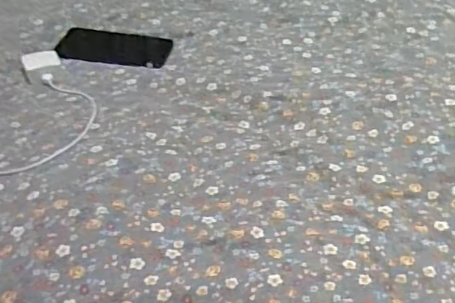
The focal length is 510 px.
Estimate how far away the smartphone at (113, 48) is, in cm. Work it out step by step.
Opposite edges: (59, 41), (169, 55)
Actual size parallel to the image plane ≈ 16.7 cm
Size in the image = √((169 - 59)² + (55 - 41)²) = 111 px
Depth = focal length × actual size / size in the image = 510 × 16.7 / 111 = 76.7 cm
